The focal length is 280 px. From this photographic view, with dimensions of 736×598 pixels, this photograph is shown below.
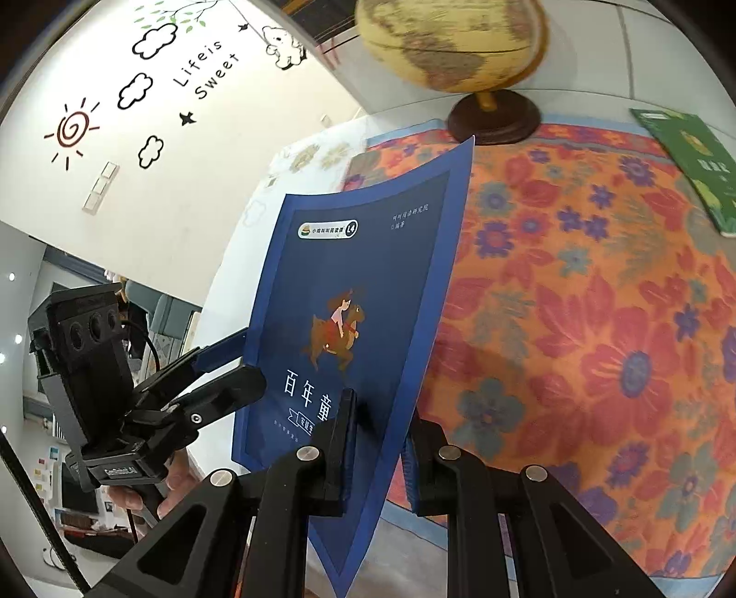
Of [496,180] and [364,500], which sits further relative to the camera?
[496,180]

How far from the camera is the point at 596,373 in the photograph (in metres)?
0.17

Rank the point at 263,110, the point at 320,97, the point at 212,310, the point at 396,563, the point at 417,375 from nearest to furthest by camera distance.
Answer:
the point at 417,375 < the point at 396,563 < the point at 212,310 < the point at 263,110 < the point at 320,97

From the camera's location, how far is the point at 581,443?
6.31 inches

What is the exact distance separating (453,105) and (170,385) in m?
0.53

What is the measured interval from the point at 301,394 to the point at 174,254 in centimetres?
141.9

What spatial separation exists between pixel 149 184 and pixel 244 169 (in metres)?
0.55

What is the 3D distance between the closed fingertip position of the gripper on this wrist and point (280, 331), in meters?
0.09

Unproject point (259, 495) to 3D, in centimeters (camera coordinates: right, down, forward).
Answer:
(-3.1, 4.7, 6.4)

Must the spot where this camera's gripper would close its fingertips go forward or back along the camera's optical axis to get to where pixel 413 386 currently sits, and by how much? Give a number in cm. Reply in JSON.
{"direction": "back", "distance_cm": 2.7}

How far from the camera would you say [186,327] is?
1.35 m

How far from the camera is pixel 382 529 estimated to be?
0.22 m

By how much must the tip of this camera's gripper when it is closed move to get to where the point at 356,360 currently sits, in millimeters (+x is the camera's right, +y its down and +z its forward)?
(-8, -21, 0)

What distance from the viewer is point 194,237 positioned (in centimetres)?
119.8

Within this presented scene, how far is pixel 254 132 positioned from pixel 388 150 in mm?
1434

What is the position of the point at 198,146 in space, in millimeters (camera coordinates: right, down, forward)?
(-901, -938, 1046)

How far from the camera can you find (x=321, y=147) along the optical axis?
0.52 meters

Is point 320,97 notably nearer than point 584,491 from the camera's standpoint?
No

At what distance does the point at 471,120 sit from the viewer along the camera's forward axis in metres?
0.29

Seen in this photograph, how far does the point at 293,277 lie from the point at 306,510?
0.15 metres

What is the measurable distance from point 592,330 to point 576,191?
14.5 centimetres

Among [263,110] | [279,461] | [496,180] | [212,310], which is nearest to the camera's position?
[279,461]

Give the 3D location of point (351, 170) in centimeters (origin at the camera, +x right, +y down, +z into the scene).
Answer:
(-3.0, -23.7, 38.3)

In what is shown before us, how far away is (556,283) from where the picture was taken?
20.5 cm

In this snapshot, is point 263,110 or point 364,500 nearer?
point 364,500

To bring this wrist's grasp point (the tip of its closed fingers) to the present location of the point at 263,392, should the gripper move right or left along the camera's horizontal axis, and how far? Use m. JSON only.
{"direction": "left", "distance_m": 0.056}

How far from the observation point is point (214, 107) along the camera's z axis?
1.02 meters
